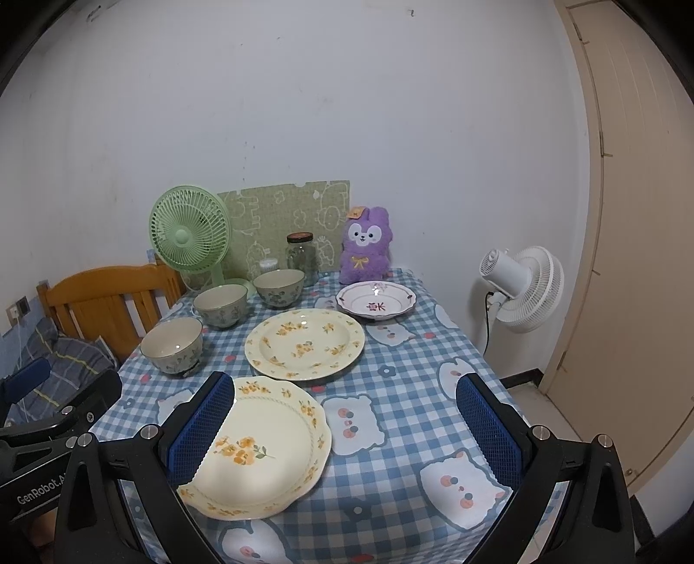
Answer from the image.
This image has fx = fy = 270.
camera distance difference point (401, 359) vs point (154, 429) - 372 mm
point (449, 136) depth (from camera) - 664 mm
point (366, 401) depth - 354 mm
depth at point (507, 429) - 67 mm
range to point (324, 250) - 788 mm
